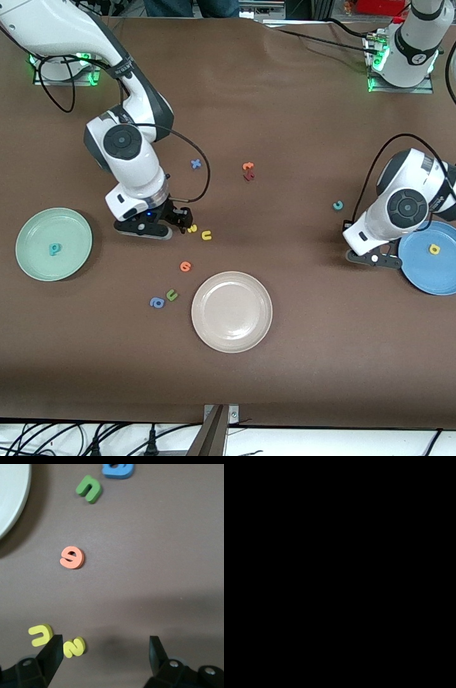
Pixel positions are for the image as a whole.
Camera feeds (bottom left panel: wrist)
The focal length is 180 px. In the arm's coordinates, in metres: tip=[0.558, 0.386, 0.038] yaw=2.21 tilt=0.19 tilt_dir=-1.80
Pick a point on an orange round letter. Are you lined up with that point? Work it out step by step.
Orange round letter: pixel (72, 557)
Going straight down, the gripper lands at: (114, 629)
Offset right in the image: about -0.046 m
Offset up in the image: about 0.084 m
Image right, in the arm's axes = (cos(yaw), sin(yaw)) = (cos(2.21), sin(2.21)) = (-0.597, 0.803)
Image up, in the arm's axes = (-sin(yaw), cos(yaw)) = (-0.803, -0.597)
Move = offset right * image right + offset up * image up = -0.046 * (-0.597, 0.803) + 0.084 * (-0.803, -0.597) = (-0.040, -0.087) m
Goal = tip + move = (0.558, 0.386) + (-0.040, -0.087) = (0.518, 0.299) m
Distance to move = sqrt((-0.040)^2 + (-0.087)^2) = 0.096 m
Lined up (within 0.02 m)? 0.096 >= 0.02, so no
